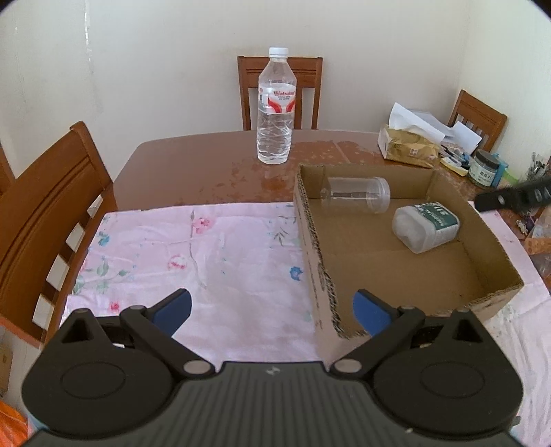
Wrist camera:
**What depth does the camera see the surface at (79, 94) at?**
0.890 metres.

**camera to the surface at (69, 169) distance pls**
0.350 metres.

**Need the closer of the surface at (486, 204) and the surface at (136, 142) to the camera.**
The surface at (486, 204).

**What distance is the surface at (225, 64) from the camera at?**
0.969 metres.

